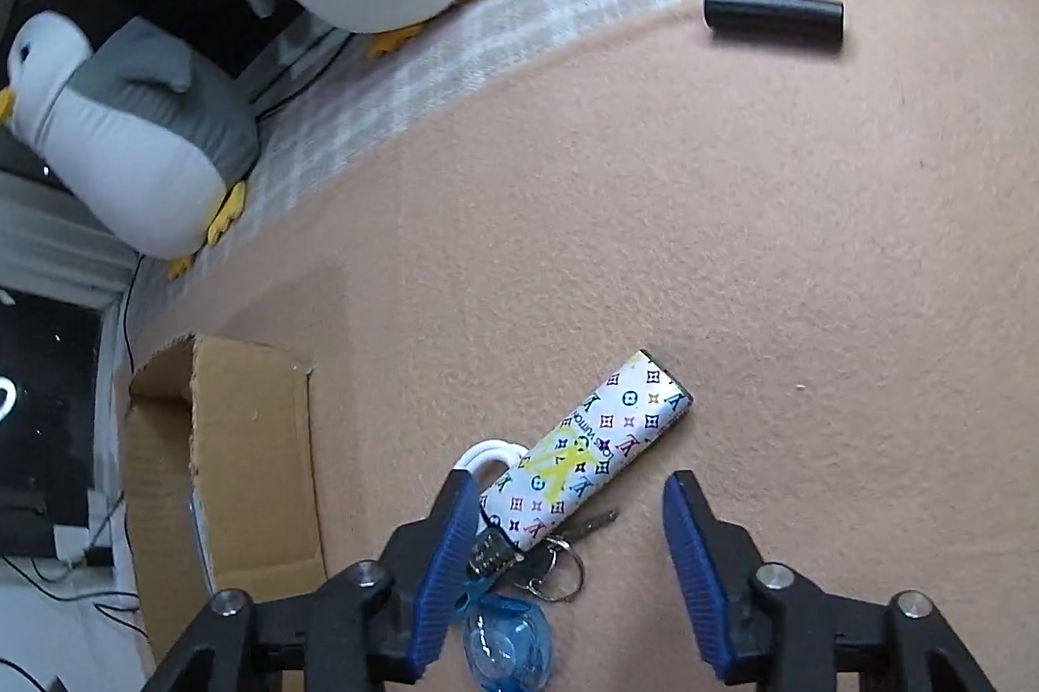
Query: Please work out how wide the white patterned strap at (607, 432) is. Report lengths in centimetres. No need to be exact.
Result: 2 cm.
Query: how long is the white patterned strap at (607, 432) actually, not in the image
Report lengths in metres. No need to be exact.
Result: 0.07 m.
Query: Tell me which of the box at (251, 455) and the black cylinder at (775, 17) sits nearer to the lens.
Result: The black cylinder.
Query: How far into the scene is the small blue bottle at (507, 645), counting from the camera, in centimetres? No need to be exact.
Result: 14 cm.
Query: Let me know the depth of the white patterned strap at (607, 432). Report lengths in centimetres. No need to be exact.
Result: 13 cm.
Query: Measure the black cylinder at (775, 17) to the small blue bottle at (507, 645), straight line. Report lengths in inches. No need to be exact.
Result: 9 in.
